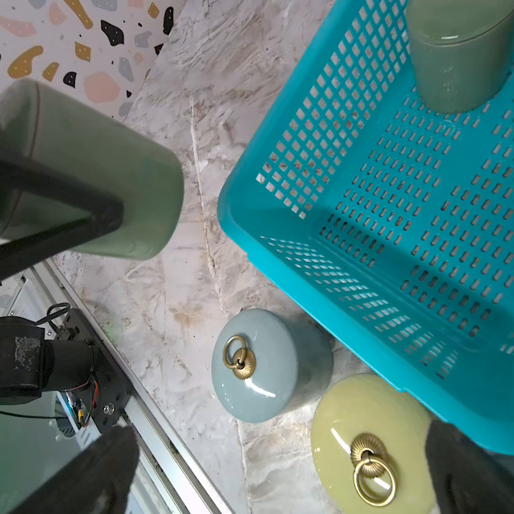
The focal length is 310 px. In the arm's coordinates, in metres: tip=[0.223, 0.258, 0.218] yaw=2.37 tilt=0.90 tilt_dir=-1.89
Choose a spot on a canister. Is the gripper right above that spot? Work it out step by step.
Canister: pixel (460, 23)
Where the gripper would land: (373, 408)
Gap right in the image ~ 0.083 m
Gap up in the image ~ 0.241 m
Image right, in the arm's axes = (cos(yaw), sin(yaw)) = (cos(2.37), sin(2.37)) = (-0.717, 0.697)
Image up, in the arm's axes = (-sin(yaw), cos(yaw)) = (-0.697, -0.717)
Move = gap right * image right + gap up * image up = 0.083 * (-0.717, 0.697) + 0.241 * (-0.697, -0.717) = (-0.227, -0.115) m
New position = tip + move = (0.223, 0.258) + (-0.227, -0.115) = (-0.004, 0.143) m
Length of the move = sqrt((-0.227)**2 + (-0.115)**2) = 0.254 m
Lined up (within 0.02 m)? 0.254 >= 0.02, so no
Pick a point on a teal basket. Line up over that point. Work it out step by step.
Teal basket: pixel (490, 258)
Where the gripper would land: (373, 408)
Gap right in the image ~ 0.083 m
Gap up in the image ~ 0.104 m
Image right, in the arm's axes = (cos(yaw), sin(yaw)) = (cos(2.37), sin(2.37)) = (-0.717, 0.697)
Image up, in the arm's axes = (-sin(yaw), cos(yaw)) = (-0.697, -0.717)
Move = gap right * image right + gap up * image up = 0.083 * (-0.717, 0.697) + 0.104 * (-0.697, -0.717) = (-0.132, -0.017) m
New position = tip + move = (0.223, 0.258) + (-0.132, -0.017) = (0.091, 0.241) m
Length of the move = sqrt((-0.132)**2 + (-0.017)**2) = 0.133 m
Lined up already (within 0.02 m)? 0.133 >= 0.02, so no
